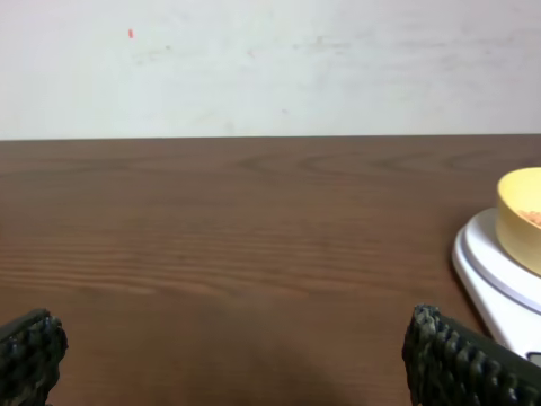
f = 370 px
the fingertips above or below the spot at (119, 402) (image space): above
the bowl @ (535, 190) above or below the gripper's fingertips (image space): above
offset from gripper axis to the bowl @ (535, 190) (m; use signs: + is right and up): [+0.265, -0.058]
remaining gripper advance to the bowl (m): 0.224
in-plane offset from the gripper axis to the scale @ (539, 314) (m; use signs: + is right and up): [+0.217, -0.113]
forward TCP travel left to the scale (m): 0.129
